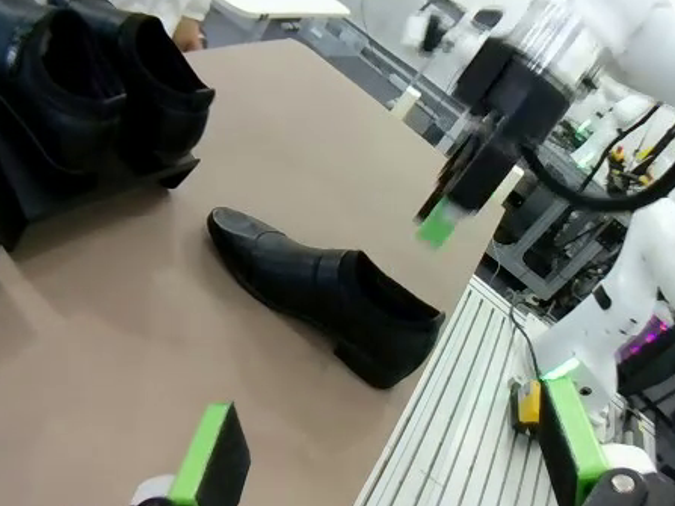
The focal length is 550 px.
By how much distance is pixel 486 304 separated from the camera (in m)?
1.07

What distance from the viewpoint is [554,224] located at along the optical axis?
9.389ft

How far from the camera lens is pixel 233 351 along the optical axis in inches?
20.09

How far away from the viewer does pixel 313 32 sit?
4.08 metres

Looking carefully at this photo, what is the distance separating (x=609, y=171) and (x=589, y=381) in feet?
7.01

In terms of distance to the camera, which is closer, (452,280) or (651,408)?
(452,280)

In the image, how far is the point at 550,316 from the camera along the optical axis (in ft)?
9.40

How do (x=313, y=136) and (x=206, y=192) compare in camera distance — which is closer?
(x=206, y=192)

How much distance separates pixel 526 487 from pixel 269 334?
0.51 metres

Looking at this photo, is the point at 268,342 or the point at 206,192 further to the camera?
the point at 206,192

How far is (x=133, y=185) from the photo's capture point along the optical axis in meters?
0.51

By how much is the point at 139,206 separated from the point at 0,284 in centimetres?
19.1

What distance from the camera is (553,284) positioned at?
284.5cm

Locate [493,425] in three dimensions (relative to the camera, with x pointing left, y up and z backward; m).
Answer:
(-0.247, -0.279, -0.833)

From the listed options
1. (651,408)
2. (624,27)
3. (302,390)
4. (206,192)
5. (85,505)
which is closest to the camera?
(85,505)

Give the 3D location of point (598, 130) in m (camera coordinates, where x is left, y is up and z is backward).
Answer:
(-1.507, 0.715, -2.890)

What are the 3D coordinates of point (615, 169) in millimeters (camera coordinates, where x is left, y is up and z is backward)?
(-1534, 464, -2759)

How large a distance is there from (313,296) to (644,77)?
0.38 m

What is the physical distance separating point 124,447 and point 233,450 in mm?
304

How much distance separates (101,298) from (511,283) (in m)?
2.74

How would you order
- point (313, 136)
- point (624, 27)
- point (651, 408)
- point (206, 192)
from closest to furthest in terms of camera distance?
point (624, 27) < point (206, 192) < point (313, 136) < point (651, 408)

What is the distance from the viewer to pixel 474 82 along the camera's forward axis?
0.42 m

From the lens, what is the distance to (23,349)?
39.0 cm
